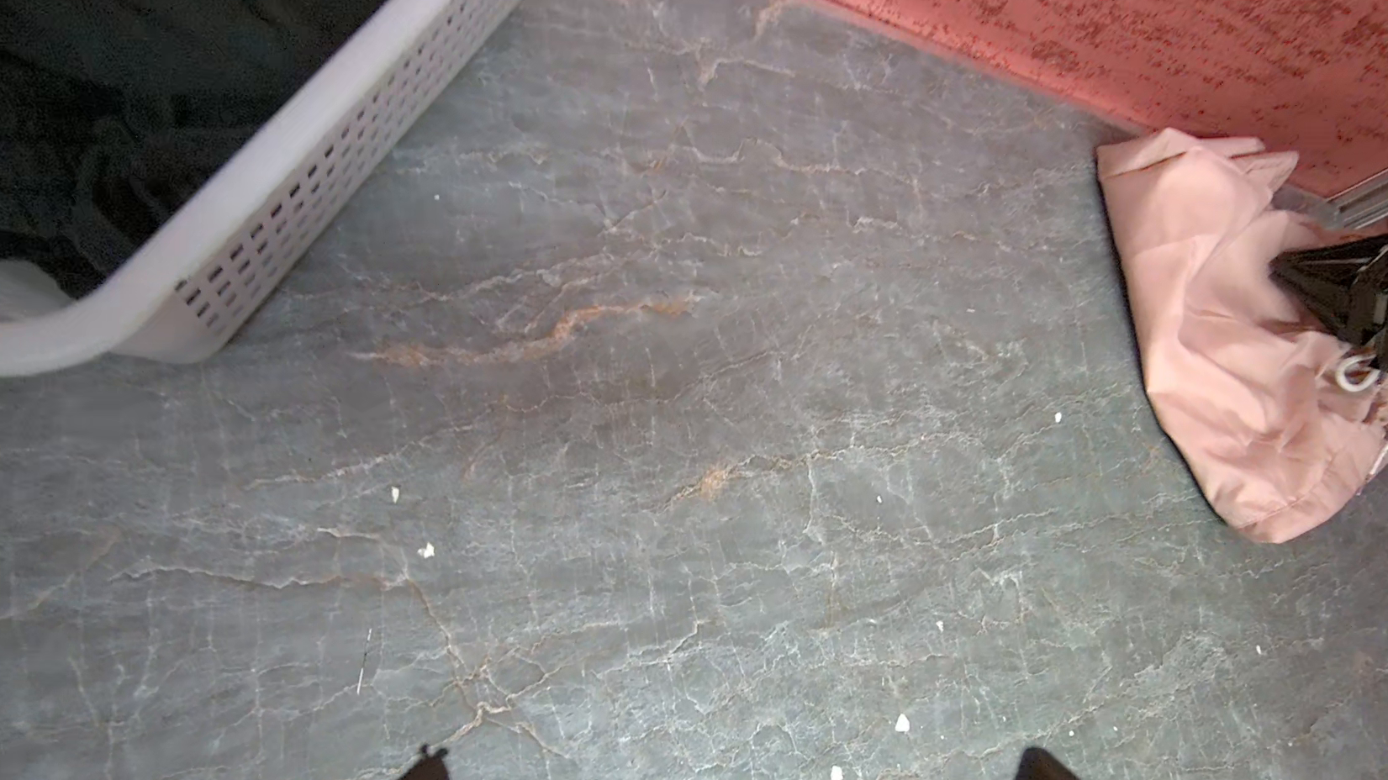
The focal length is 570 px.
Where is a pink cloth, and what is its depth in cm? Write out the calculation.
Location: (1285, 441)
Edges: (1159, 132), (1328, 517)
Size in the image = sqrt((1328 - 1159)^2 + (517 - 132)^2) = 420 px
Real size: about 30.8 cm
Depth = focal length * real size / size in the image = 570 * 30.8 / 420 = 41.8 cm
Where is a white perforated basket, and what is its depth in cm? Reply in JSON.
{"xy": [321, 123], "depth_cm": 18.8}
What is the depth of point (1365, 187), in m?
0.639
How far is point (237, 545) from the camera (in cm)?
24.3
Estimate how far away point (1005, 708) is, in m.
0.351
